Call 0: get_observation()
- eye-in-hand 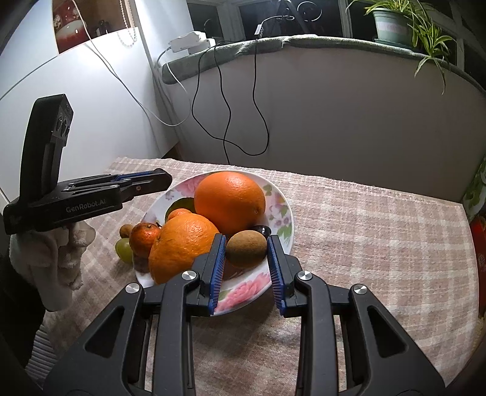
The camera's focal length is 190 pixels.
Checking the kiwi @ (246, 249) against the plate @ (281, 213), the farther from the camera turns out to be the plate.
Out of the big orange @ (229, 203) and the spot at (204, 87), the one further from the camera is the spot at (204, 87).
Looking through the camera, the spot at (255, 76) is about 406 millimetres away.
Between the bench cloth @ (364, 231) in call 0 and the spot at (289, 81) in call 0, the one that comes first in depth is the bench cloth @ (364, 231) in call 0.
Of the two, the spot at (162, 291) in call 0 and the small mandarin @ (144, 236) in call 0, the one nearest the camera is the spot at (162, 291) in call 0.
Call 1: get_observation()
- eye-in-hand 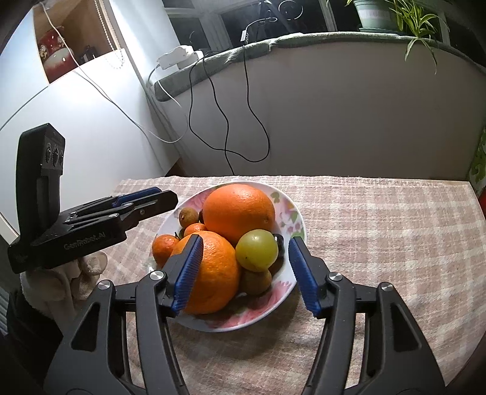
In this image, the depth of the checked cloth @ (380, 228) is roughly 164 millimetres.
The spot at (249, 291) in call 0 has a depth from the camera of 135 millimetres.
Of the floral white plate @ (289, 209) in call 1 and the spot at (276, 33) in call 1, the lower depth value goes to the floral white plate @ (289, 209) in call 1.
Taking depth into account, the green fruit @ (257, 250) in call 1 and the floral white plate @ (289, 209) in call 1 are 72 millimetres apart.
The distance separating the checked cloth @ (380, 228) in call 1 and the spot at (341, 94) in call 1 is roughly 364 millimetres.
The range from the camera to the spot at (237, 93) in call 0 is 472 millimetres.
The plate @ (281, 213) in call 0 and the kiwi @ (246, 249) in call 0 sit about 82 millimetres from each other.
